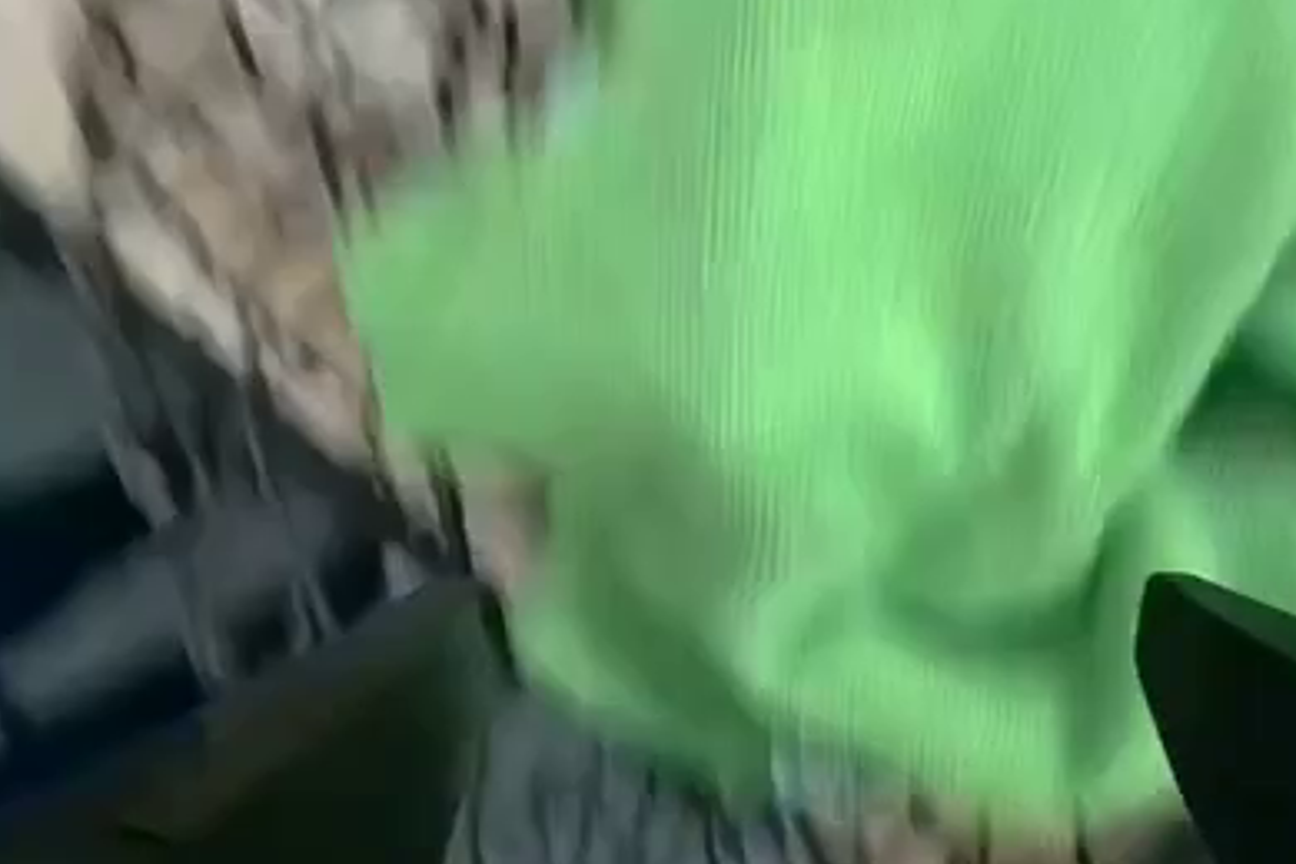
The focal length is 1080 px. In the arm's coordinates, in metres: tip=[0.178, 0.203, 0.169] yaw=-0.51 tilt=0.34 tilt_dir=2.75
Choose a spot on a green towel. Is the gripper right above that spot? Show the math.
Green towel: at (975, 270)
Spot straight below the gripper: (929, 409)
Offset right in the image ≈ 0.004 m
Offset up in the image ≈ 0.020 m
Image right, in the arm's axes = (cos(yaw), sin(yaw)) = (cos(-0.51), sin(-0.51)) = (0.873, -0.488)
Image up, in the arm's axes = (-sin(yaw), cos(yaw)) = (0.488, 0.873)
Move = offset right · image right + offset up · image up = 0.004 · (0.873, -0.488) + 0.020 · (0.488, 0.873) = (0.013, 0.016) m
Goal = tip + move = (0.178, 0.203) + (0.013, 0.016) = (0.191, 0.219) m
Length of the move = √(0.013² + 0.016²) = 0.021 m
Lined up (within 0.02 m)? 0.021 ≥ 0.02, so no
